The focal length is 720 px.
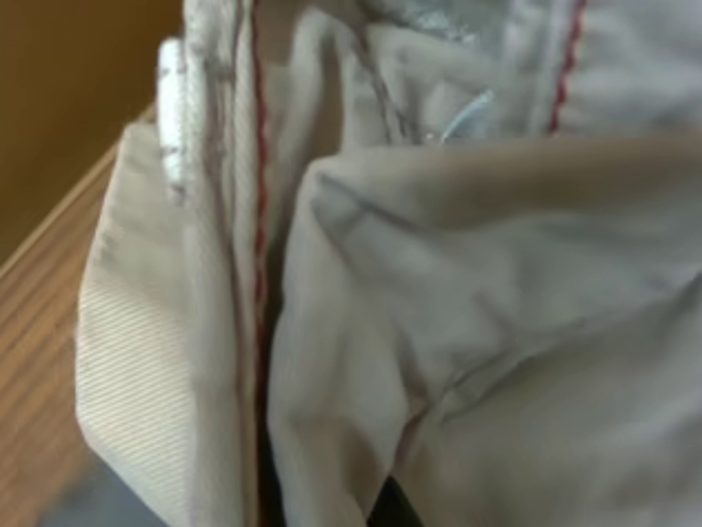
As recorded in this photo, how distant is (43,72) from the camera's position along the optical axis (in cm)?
29.5

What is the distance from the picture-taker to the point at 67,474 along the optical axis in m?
0.292

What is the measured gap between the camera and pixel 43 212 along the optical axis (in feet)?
1.073

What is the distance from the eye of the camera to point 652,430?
0.833ft

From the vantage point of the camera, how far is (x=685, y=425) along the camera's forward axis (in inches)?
10.03

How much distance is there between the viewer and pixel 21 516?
290 millimetres

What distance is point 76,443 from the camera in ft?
0.967

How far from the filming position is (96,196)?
322mm

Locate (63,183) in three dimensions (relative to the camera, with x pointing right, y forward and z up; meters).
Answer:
(-0.137, 0.333, 0.038)

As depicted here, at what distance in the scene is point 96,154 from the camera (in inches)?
13.74
